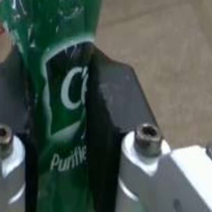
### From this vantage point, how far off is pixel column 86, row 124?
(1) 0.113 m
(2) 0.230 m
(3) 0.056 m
1

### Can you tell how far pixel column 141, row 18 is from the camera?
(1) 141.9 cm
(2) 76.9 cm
1

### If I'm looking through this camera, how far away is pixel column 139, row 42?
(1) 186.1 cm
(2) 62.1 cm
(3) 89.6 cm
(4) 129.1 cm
4

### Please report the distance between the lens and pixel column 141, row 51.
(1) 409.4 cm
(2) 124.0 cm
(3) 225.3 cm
2

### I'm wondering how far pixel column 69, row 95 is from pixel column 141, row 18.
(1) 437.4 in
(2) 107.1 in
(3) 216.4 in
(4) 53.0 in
4

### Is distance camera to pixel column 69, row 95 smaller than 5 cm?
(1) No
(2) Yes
1

